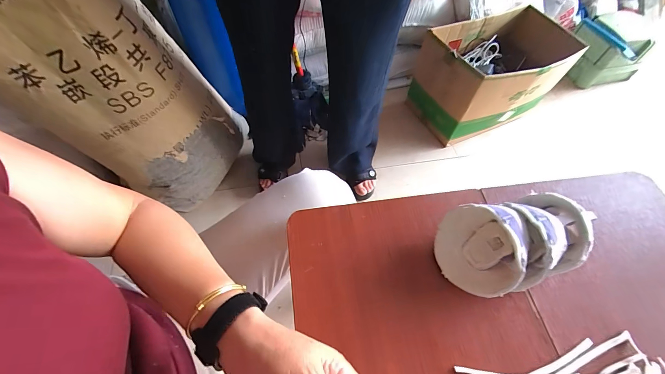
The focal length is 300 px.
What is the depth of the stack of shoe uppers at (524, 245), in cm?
37.0
